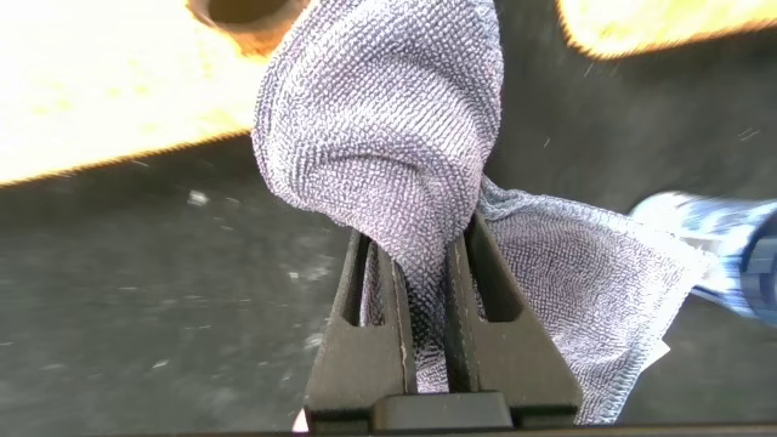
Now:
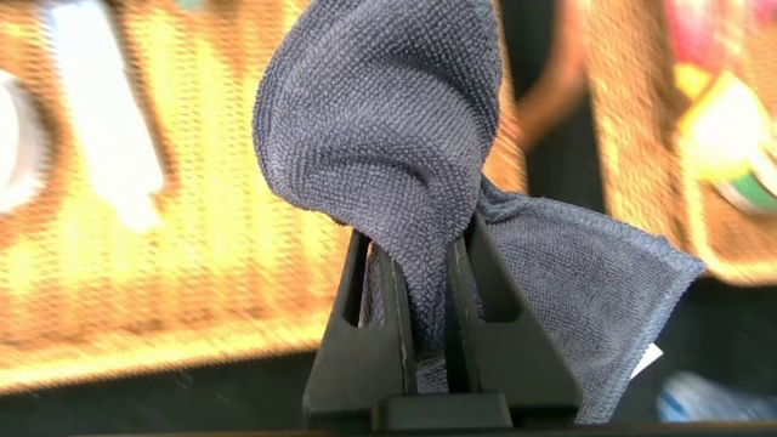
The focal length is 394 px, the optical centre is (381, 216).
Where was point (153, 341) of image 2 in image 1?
out of view
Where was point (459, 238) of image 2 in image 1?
on the gripper
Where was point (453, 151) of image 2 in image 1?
moved
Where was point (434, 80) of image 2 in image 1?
moved
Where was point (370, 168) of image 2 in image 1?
moved
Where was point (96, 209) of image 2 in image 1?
out of view
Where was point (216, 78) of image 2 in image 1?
out of view
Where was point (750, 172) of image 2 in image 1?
out of view
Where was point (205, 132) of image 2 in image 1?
out of view
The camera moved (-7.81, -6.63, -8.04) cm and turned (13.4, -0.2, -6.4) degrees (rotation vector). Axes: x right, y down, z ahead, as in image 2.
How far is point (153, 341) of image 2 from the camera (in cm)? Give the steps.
Match in image 1: out of view, so can't triangulate
Depth: about 22.5 cm
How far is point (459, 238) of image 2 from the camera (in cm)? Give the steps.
Match in image 1: it moves with the camera, so can't triangulate
Depth: about 9.2 cm
